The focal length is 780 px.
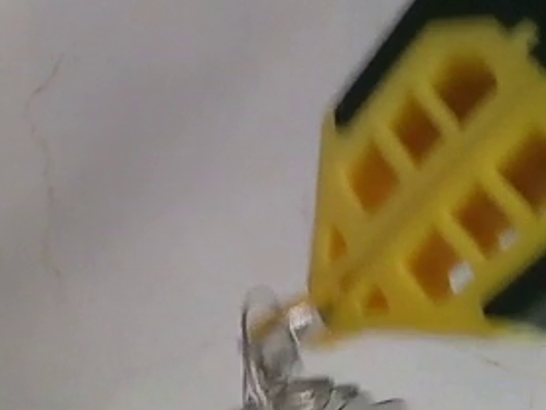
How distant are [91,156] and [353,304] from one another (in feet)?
1.304

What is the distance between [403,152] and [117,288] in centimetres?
34.1

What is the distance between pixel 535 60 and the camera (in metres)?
0.121

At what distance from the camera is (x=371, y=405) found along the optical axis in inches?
17.07

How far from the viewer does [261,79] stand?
1.937ft

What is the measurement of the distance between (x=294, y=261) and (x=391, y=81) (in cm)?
35.5

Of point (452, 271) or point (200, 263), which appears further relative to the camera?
point (200, 263)

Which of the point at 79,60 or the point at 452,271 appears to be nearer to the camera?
the point at 452,271

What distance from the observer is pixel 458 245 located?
13.1 cm

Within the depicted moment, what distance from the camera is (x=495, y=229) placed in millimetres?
132

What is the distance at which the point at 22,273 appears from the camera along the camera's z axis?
44.9 cm

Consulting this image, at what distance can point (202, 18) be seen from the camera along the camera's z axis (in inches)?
24.69

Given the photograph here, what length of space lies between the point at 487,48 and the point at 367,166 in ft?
0.103

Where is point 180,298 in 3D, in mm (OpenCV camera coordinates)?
(-55, 55, 457)

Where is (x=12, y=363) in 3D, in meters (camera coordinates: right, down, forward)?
(-0.142, 0.086, 0.412)

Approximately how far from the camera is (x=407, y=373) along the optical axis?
1.477 ft

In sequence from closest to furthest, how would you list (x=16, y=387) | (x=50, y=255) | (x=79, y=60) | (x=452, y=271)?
(x=452, y=271) < (x=16, y=387) < (x=50, y=255) < (x=79, y=60)

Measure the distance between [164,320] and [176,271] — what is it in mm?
35

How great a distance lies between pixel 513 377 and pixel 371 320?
0.348 m

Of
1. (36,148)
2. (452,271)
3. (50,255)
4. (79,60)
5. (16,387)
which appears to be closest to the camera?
(452,271)

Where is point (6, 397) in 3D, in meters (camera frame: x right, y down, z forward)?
(-0.141, 0.102, 0.400)

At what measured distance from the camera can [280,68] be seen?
23.72 inches
